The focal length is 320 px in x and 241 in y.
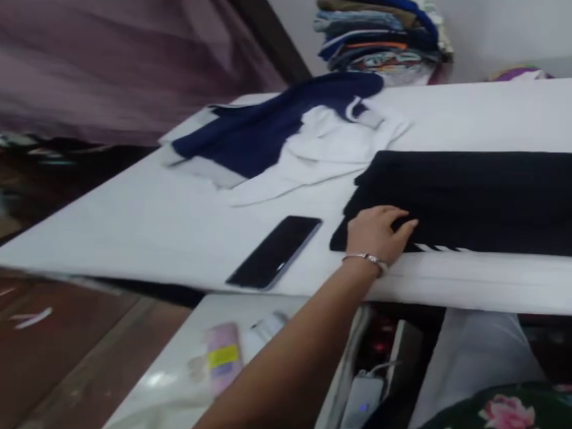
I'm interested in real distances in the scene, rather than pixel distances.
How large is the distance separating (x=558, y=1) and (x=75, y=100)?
71.50 inches

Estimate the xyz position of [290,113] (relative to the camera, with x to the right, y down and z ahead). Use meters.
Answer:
(-0.002, -0.321, 0.835)

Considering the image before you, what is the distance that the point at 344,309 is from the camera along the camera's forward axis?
38.6 cm

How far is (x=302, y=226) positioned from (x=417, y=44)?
99.3 cm

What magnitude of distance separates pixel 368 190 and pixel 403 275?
216 mm

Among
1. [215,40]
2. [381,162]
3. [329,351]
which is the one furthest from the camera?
[215,40]

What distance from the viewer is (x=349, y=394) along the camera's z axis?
60.3cm

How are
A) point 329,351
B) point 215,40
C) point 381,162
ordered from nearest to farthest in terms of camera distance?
point 329,351, point 381,162, point 215,40

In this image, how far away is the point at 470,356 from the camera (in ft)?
1.490

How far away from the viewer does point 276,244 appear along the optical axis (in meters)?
0.609

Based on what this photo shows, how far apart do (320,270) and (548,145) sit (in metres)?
0.485

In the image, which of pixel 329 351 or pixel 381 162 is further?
pixel 381 162

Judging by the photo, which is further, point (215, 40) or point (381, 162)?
point (215, 40)

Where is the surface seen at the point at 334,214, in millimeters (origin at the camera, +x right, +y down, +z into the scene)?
(74, 2, 594)

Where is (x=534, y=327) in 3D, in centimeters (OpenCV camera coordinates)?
(69.0, 48.6, 81.8)

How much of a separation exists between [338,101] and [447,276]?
611mm

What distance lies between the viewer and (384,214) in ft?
1.528

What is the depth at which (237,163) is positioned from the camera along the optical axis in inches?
32.43

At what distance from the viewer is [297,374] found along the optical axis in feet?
1.200

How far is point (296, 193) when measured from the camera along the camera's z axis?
0.693m

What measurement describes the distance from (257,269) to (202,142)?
0.539 metres

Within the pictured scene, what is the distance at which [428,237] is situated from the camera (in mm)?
447
